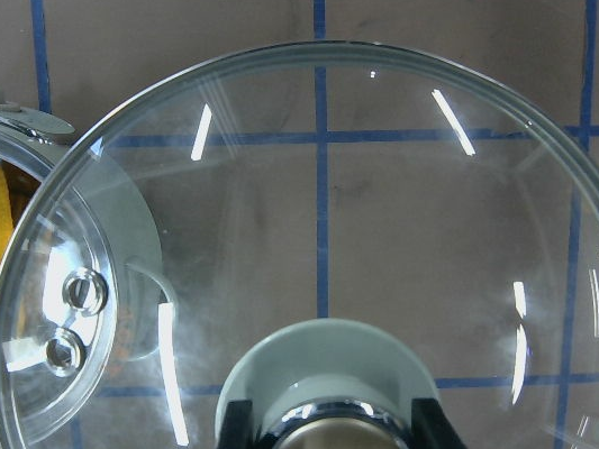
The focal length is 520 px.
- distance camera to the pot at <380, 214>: 0.467 metres
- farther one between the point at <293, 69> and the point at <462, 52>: the point at <462, 52>
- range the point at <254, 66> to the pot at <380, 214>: 0.307 metres
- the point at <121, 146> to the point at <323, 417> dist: 0.118 metres
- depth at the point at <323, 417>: 0.129 metres
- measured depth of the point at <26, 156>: 0.338 metres
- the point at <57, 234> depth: 0.185 metres
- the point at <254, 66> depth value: 0.176 metres
